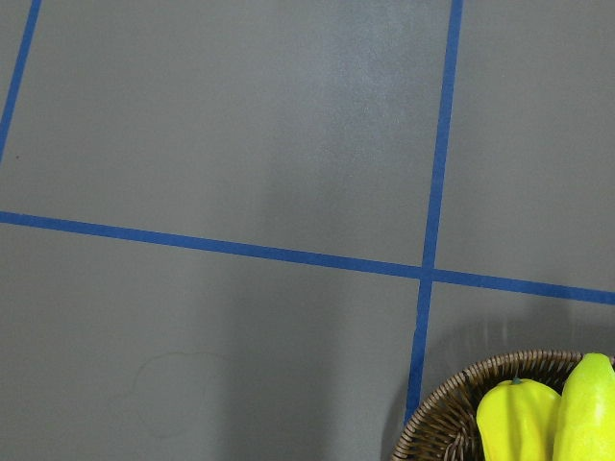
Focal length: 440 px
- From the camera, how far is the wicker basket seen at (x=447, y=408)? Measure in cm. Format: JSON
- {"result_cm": 32.2}
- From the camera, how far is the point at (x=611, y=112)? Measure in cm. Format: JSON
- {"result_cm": 37.0}
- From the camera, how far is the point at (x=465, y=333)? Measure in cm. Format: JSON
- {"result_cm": 35.7}
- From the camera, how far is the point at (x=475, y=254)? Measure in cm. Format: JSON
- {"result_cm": 36.5}
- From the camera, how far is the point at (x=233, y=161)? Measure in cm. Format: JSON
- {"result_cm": 39.3}
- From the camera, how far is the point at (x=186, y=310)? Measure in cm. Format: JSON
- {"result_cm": 37.9}
